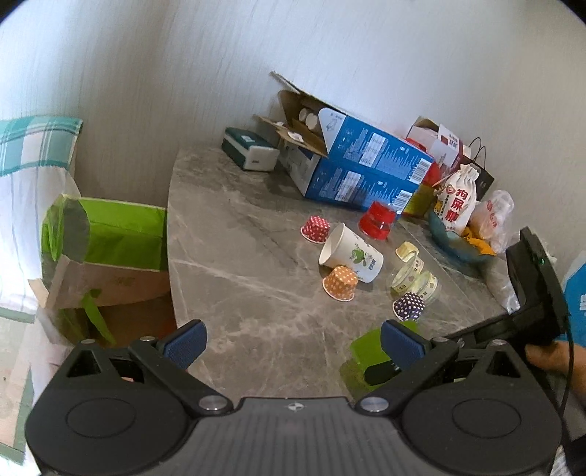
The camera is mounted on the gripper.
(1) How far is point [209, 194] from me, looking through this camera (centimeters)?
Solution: 44.8 centimeters
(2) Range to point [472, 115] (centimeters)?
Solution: 83.3 centimeters
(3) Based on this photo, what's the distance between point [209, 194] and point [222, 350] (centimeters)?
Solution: 29.6 centimeters
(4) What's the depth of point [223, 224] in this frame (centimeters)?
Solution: 39.6 centimeters
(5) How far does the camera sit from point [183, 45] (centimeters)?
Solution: 44.7 centimeters
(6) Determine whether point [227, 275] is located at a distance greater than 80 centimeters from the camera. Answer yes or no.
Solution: no
